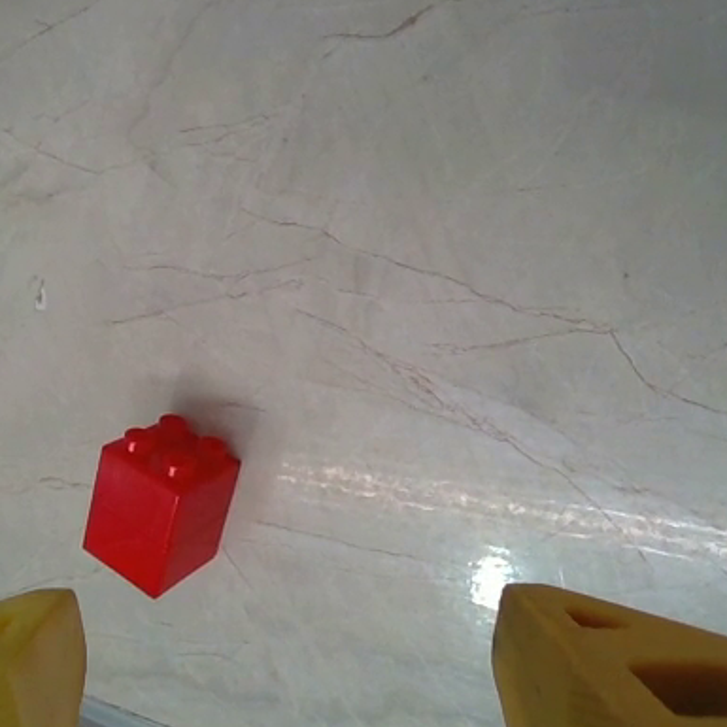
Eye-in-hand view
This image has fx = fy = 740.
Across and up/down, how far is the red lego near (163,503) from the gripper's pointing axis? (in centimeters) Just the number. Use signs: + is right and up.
[-3.4, -6.2]
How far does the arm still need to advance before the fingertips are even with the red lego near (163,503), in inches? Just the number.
4.1
